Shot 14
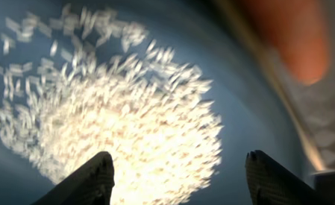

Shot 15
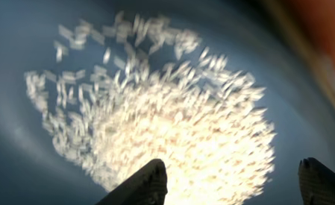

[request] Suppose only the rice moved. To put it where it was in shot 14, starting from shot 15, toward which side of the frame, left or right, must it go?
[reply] Left
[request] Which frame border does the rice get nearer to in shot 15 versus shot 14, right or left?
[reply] Right
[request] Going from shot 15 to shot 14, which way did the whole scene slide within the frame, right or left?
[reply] Left
